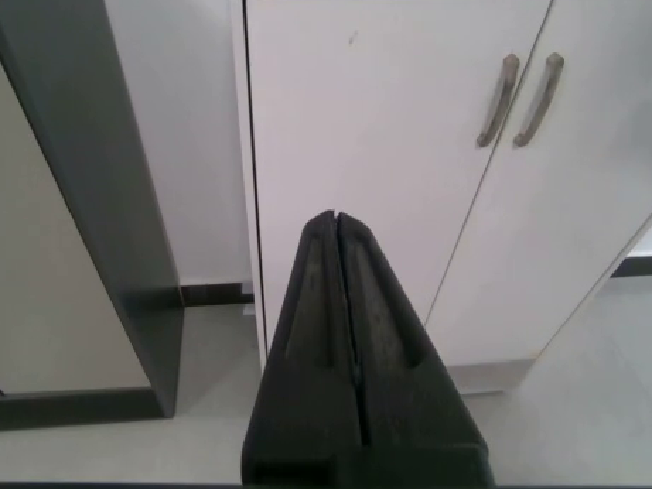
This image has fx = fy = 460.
Query: Depth to the spot at pixel (427, 24), please. (Unit: inches) Roughly is fine. Say it as you would aloud.
Result: fourteen inches
Query: Camera distance of the spot at pixel (546, 224), in inches? Roughly is fine. Say it as you would aloud.
Result: twenty-two inches
Query: Estimate depth: the spot at pixel (70, 451). (Unit: inches) Roughly is fine. Say it as you would aloud.
Result: thirty inches
Query: In three-dimensional space, how far apart are the spot at pixel (651, 467) and the spot at pixel (427, 24), in inches? Roughly is fine. Say it as you would aloud.
Result: thirty-five inches
Query: Which is farther out, the spot at pixel (221, 137) or the spot at pixel (651, 467)?
Result: the spot at pixel (651, 467)
Query: Let me check the distance from the spot at pixel (70, 451) to the spot at pixel (423, 26). (Unit: inches) Roughly is fine. Say it as you would aloud.
Result: thirty-three inches
Query: From where the camera stands, is the spot at pixel (423, 26) or the spot at pixel (184, 284) closer?
Result: the spot at pixel (423, 26)
